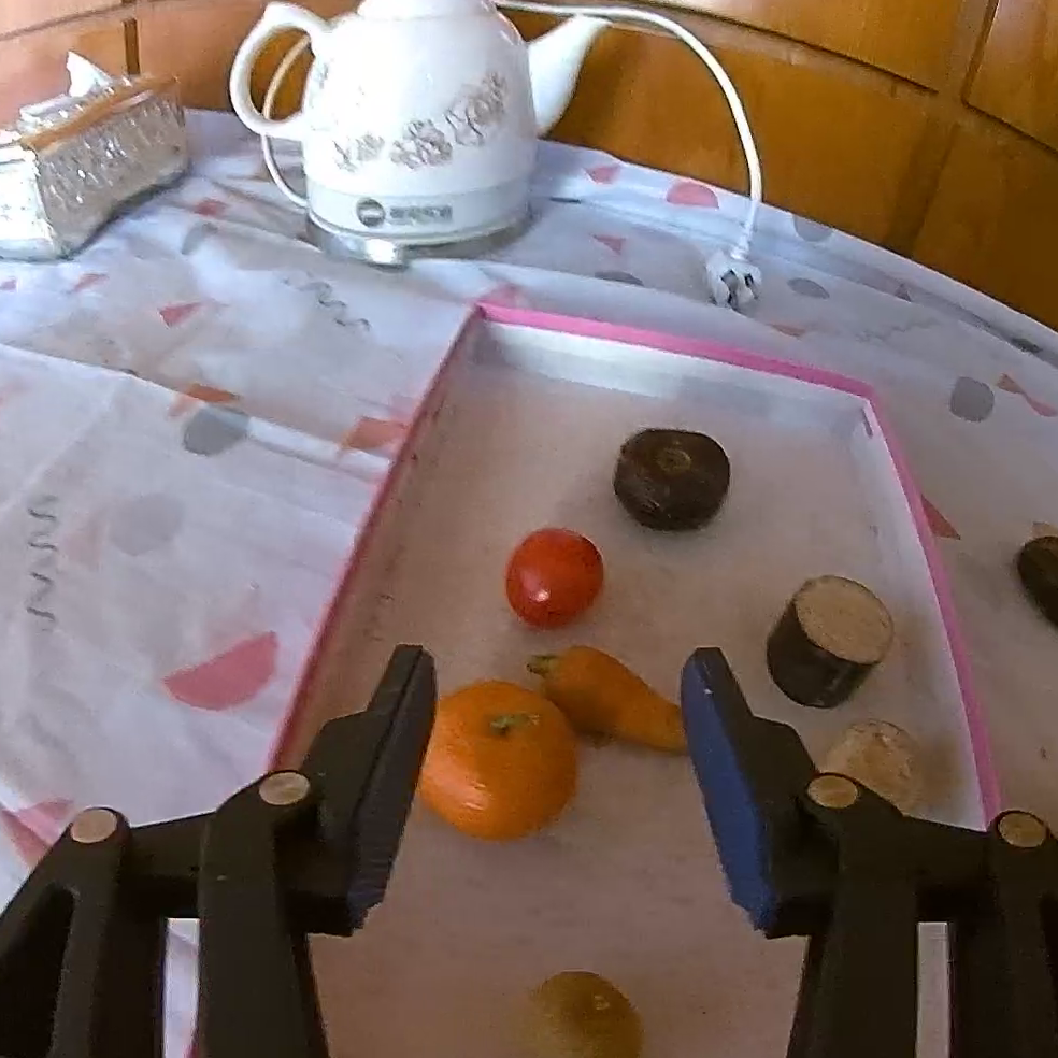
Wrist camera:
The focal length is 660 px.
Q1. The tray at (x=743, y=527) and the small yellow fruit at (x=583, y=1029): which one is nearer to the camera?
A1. small yellow fruit

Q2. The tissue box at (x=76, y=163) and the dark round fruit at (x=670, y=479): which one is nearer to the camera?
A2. dark round fruit

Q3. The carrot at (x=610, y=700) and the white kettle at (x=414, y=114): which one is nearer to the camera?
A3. carrot

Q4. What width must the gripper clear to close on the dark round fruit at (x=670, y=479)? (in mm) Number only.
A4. 42

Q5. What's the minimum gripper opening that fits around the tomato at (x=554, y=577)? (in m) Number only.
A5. 0.030

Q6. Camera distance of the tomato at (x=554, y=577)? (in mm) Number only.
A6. 188

